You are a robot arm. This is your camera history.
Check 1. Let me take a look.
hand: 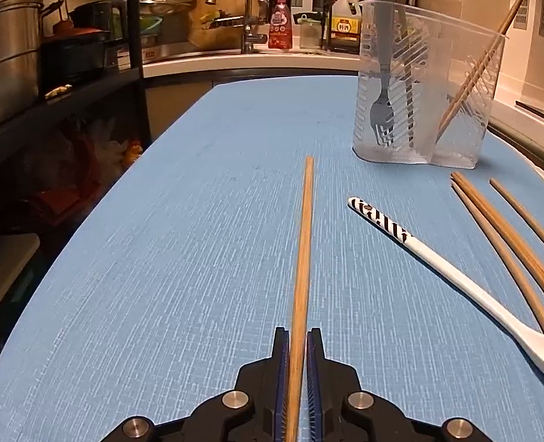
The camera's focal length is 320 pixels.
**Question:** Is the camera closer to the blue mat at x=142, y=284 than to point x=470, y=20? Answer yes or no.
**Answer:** Yes

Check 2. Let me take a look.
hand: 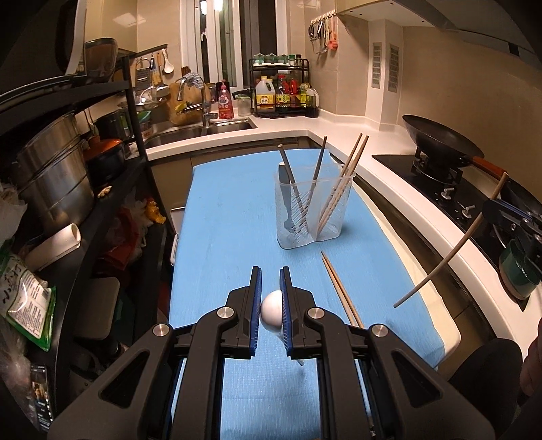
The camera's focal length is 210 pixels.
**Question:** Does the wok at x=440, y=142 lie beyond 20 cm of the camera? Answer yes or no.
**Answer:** Yes

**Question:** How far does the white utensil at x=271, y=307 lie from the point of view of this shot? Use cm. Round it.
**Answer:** 11 cm

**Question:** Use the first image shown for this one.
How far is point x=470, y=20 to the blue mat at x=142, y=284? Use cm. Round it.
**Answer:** 126 cm

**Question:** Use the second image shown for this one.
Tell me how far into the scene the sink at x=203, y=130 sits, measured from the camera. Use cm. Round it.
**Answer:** 119 cm

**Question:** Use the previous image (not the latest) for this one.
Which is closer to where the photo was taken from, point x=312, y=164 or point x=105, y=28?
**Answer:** Point x=312, y=164

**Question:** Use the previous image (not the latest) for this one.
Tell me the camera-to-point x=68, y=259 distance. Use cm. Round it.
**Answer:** 18 cm

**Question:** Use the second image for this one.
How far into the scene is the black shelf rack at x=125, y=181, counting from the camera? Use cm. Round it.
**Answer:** 61 cm

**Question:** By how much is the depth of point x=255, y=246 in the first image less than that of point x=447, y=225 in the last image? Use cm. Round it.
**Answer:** 19 cm

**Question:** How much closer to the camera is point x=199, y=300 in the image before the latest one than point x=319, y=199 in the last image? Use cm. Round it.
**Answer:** 22 cm

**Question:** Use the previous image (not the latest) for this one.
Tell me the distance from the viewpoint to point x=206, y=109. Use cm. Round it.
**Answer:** 47 cm

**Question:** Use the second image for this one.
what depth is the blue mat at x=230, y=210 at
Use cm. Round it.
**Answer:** 54 cm

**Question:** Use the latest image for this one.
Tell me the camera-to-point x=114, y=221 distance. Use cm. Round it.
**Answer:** 62 cm

